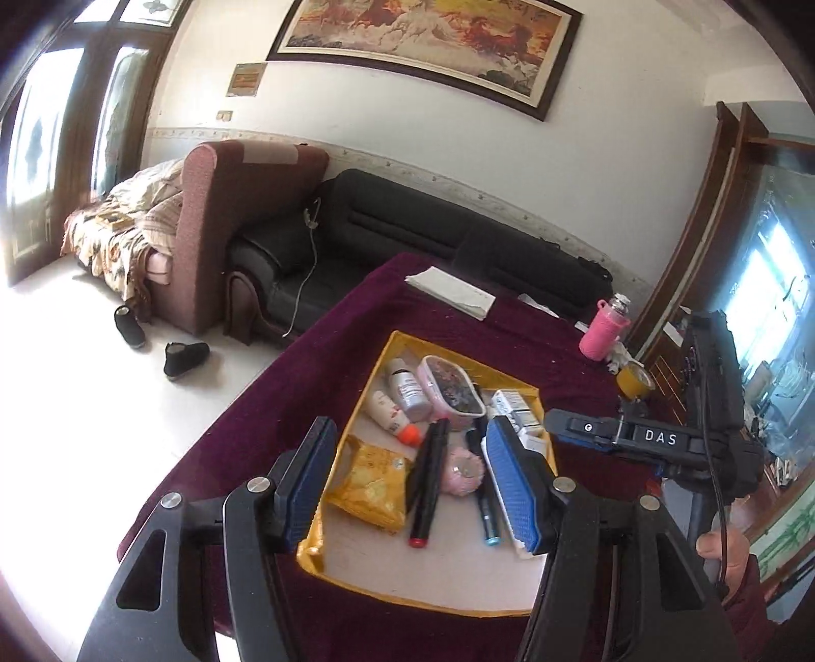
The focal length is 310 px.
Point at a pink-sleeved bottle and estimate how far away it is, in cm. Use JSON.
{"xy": [604, 331], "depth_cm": 66.2}
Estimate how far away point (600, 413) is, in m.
0.50
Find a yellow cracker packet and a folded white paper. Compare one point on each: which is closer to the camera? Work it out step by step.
Yellow cracker packet: pixel (370, 484), depth ≈ 21.7 cm
Folded white paper: pixel (451, 291), depth ≈ 69.4 cm
Depths: 21.7 < 69.4
Closer to the camera: yellow cracker packet
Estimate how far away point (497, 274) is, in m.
1.56
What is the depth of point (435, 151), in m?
1.55
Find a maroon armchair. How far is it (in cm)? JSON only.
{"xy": [224, 214], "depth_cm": 102.3}
